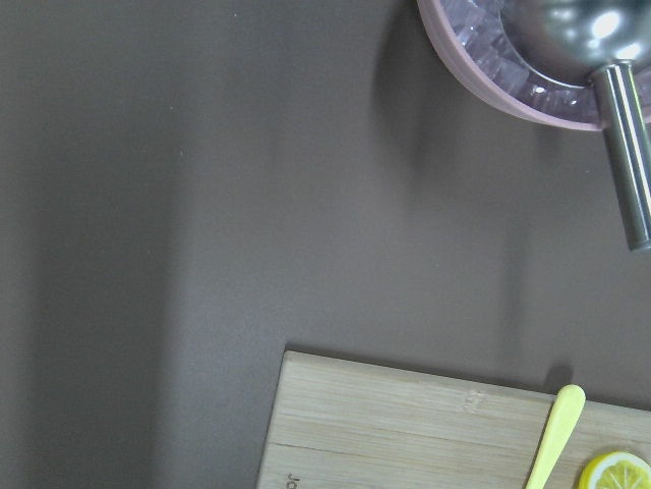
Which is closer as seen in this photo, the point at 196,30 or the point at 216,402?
the point at 196,30

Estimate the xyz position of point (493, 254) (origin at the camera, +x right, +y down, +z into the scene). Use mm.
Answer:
(125, 8, 353)

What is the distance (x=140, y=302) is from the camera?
32.9cm

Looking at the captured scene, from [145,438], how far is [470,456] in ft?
0.80

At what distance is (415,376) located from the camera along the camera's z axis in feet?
1.16

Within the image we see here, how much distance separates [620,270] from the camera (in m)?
0.36

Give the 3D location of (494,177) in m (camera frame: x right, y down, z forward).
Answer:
(0.124, -0.048, 0.346)

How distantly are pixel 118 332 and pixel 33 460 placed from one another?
113 mm

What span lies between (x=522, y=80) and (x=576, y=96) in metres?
0.03

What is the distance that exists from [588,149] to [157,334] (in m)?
0.34

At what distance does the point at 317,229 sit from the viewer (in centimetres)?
33.7

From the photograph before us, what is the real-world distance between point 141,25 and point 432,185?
225 millimetres

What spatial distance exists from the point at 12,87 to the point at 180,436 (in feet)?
0.87

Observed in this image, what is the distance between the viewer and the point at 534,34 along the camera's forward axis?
0.25 m

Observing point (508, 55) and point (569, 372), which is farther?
point (569, 372)

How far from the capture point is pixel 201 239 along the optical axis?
329 mm

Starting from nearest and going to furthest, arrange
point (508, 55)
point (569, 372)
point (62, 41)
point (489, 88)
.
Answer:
point (489, 88) < point (508, 55) < point (62, 41) < point (569, 372)

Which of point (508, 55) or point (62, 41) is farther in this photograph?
point (62, 41)

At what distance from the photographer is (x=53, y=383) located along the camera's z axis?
1.080ft

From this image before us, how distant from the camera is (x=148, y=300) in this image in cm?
32.9

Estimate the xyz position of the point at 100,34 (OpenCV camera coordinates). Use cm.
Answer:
(-14.8, -13.6, 30.6)

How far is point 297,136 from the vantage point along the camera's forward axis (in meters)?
0.33

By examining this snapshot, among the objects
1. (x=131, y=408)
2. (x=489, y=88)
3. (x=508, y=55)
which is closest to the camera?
(x=489, y=88)
